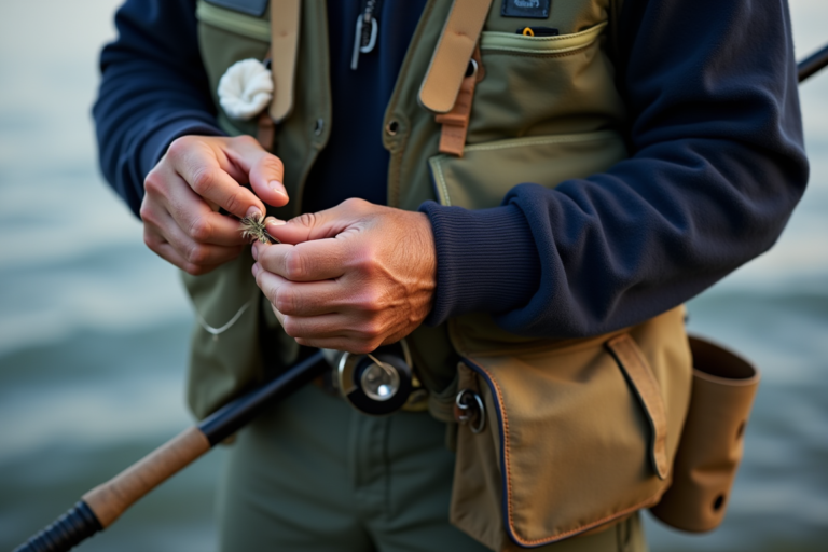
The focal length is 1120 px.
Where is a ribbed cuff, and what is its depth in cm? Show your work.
Pixel: (481, 260)
Opposite edges: (477, 210), (486, 312)
Span in the image = √((486 - 477)² + (312 - 210)²) = 102 px
Actual span ≈ 8.7 cm
Depth = focal length · actual span / span in the image = 1120 · 8.7 / 102 = 95.5 cm
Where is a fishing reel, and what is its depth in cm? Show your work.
Pixel: (377, 378)
Opposite edges: (336, 384), (414, 375)
Span in the image = √((414 - 336)² + (384 - 375)²) = 79 px
Actual span ≈ 7.4 cm
Depth = focal length · actual span / span in the image = 1120 · 7.4 / 79 = 104.9 cm
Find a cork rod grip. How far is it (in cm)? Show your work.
Pixel: (145, 475)
Opposite edges: (93, 511), (203, 435)
Span in the image = √((203 - 93)² + (511 - 435)²) = 134 px
Actual span ≈ 13.6 cm
Depth = focal length · actual span / span in the image = 1120 · 13.6 / 134 = 113.7 cm
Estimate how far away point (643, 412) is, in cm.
105.9
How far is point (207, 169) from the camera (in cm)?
96.7
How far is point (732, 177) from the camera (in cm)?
98.3
